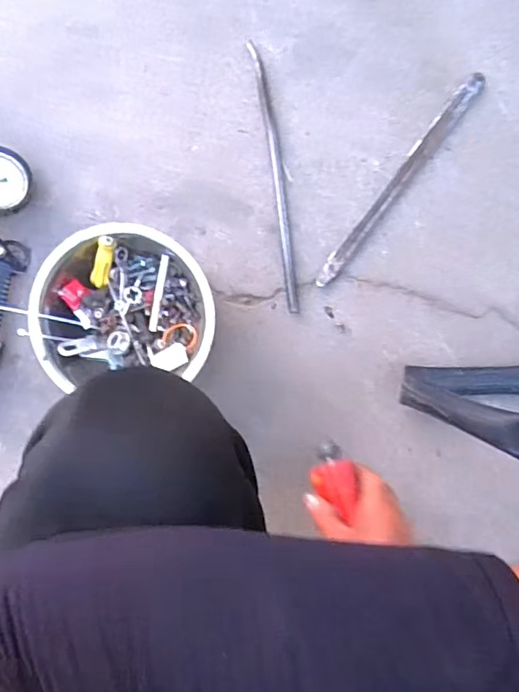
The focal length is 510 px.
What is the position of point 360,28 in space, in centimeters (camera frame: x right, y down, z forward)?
(11.2, -35.4, 57.0)

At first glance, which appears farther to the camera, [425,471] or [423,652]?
[425,471]

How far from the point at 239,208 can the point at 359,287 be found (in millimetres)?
164

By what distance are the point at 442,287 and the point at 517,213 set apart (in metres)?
0.116

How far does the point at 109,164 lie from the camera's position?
23.21 inches

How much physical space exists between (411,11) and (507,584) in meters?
0.597

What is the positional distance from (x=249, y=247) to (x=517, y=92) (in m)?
0.336

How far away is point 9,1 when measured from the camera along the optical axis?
1.901 ft

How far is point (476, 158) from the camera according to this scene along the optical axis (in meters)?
0.563

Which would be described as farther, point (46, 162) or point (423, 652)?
point (46, 162)

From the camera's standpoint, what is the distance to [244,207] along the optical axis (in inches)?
23.00

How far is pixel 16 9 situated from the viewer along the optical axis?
58.0 cm

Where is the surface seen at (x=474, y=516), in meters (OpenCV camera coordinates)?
(0.244, 0.192, 0.578)

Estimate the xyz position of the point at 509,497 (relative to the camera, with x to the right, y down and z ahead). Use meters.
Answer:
(0.271, 0.164, 0.555)

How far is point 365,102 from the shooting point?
57.2 cm

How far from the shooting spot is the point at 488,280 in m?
0.580

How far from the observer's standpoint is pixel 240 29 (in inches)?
22.40

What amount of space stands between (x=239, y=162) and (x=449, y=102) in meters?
0.239

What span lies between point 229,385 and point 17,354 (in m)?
0.251

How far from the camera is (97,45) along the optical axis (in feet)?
1.909
